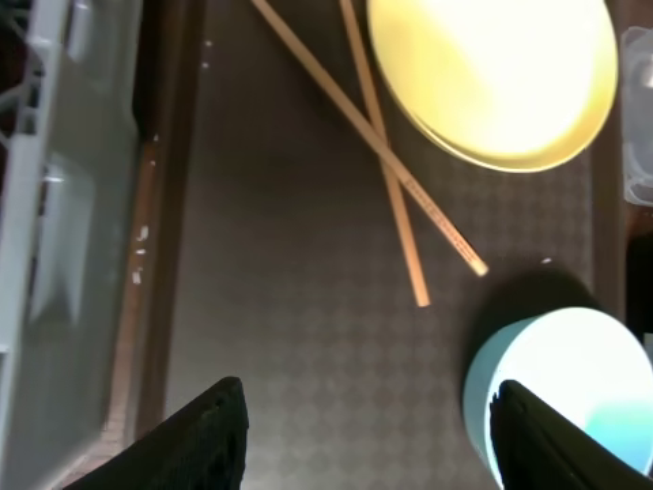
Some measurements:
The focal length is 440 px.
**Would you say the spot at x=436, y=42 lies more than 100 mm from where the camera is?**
Yes.

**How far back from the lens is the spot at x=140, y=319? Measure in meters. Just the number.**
0.234

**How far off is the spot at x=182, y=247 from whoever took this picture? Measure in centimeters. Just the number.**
24.1

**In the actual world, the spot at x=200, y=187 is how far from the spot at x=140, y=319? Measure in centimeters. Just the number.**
7.5

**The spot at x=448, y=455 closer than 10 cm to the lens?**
No.

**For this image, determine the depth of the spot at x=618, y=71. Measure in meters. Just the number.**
0.305

